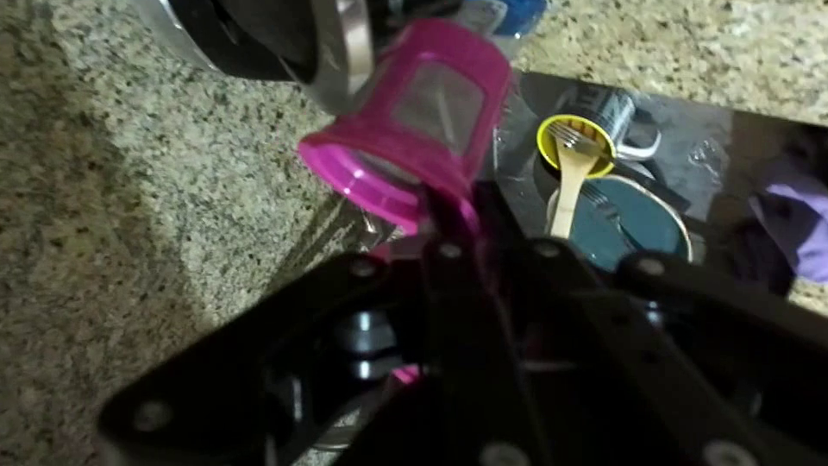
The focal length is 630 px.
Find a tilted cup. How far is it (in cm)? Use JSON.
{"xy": [392, 128], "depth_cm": 15.6}
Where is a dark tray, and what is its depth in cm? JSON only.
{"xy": [787, 151], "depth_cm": 59.9}
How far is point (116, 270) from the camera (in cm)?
58.8
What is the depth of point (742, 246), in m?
0.767
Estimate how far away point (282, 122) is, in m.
0.720
